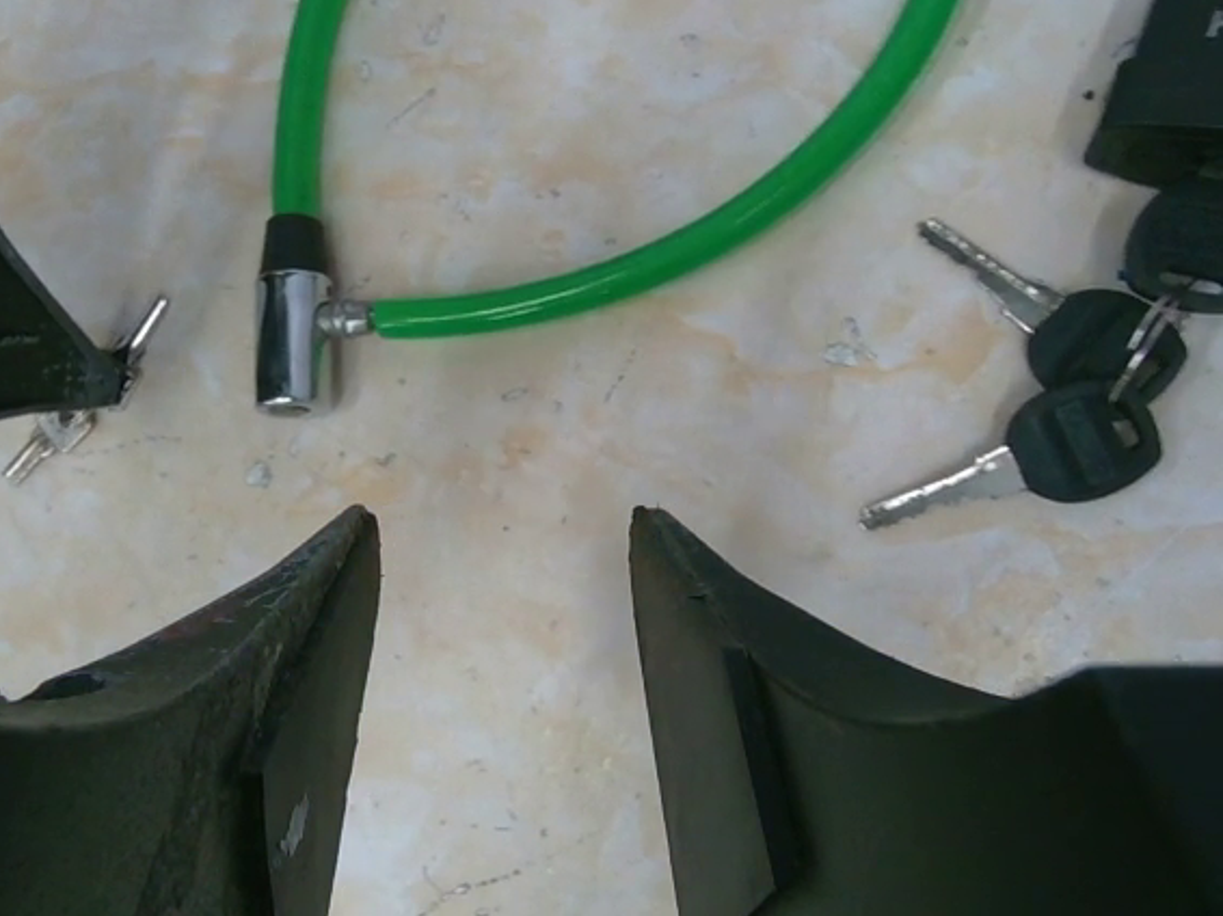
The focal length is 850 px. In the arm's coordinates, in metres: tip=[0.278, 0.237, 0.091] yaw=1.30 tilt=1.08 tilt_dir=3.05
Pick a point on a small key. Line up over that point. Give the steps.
Small key: pixel (1077, 446)
Where the gripper would land: (609, 537)
Gap right in the picture ≈ 0.107 m
Gap up in the picture ≈ 0.018 m
Picture right, in the arm's axes = (cos(yaw), sin(yaw)) = (cos(1.30), sin(1.30)) = (0.267, 0.964)
Picture up, in the arm's axes = (-sin(yaw), cos(yaw)) = (-0.964, 0.267)
Move = gap right * picture right + gap up * picture up = 0.107 * (0.267, 0.964) + 0.018 * (-0.964, 0.267) = (0.011, 0.108) m
Target = tip + move = (0.278, 0.237) + (0.011, 0.108) = (0.289, 0.345) m
Distance to move = sqrt(0.011^2 + 0.108^2) = 0.109 m
Already lined up (within 0.02 m)? 0.109 >= 0.02, so no
